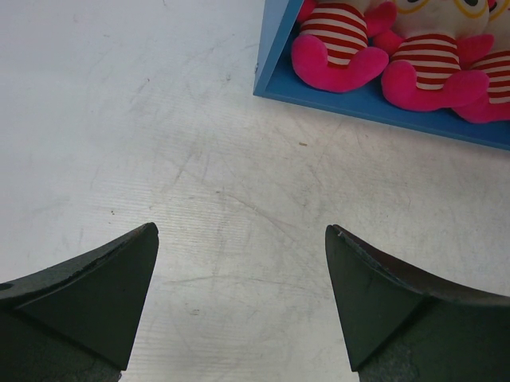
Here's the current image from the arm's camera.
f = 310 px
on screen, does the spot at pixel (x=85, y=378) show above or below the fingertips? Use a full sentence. In the photo, the spot at pixel (x=85, y=378) is below the fingertips.
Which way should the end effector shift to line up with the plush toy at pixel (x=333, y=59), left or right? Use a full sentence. Measured against the claw, the plush toy at pixel (x=333, y=59) lies right.
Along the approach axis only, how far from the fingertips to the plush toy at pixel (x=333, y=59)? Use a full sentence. Depth-wise, along the approach, the plush toy at pixel (x=333, y=59) lies in front of the fingers by 25.6 centimetres.
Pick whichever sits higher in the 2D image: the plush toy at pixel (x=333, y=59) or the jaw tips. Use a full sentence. The plush toy at pixel (x=333, y=59) is higher in the 2D image.
